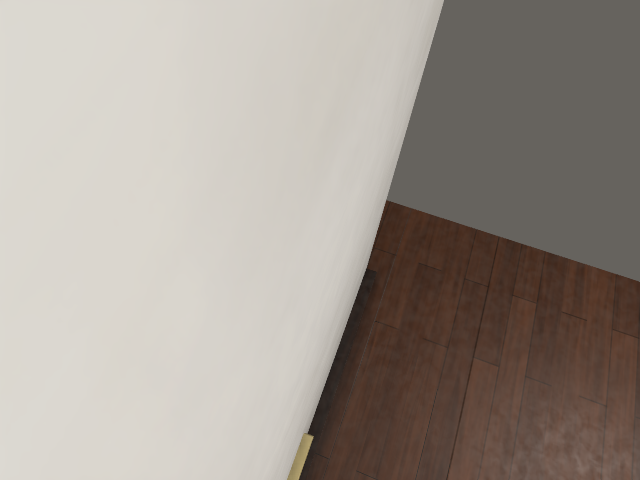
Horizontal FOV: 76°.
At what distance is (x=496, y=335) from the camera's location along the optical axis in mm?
1950

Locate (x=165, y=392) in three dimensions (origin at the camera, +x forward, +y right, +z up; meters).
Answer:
(0.112, -0.042, -0.042)

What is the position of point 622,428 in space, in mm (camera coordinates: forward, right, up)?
(1780, 1315, -819)

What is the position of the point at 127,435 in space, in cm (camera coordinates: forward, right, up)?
(9.8, -4.6, -4.7)

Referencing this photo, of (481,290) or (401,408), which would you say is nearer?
(401,408)

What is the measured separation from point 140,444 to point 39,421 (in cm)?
4.8

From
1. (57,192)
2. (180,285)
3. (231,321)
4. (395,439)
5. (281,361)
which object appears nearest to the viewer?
(57,192)

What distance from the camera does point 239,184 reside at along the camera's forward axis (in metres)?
0.113

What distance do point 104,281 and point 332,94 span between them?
138 mm

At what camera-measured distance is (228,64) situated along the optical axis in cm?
8.6

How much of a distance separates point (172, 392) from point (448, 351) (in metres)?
1.972

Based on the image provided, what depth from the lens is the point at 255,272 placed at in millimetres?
157

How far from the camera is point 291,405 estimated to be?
508 millimetres

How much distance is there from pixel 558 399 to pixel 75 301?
219.7 centimetres

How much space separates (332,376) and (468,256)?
94.2cm

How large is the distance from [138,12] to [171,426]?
113mm

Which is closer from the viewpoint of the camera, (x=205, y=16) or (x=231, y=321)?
(x=205, y=16)

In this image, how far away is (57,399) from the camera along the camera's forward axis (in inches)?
2.69

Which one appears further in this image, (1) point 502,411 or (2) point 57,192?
(1) point 502,411

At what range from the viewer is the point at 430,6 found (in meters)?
0.523

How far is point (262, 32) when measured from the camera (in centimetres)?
9.6

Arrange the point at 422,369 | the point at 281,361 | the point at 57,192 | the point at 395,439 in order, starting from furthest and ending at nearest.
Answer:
the point at 422,369 > the point at 395,439 > the point at 281,361 > the point at 57,192

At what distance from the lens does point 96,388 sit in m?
0.079
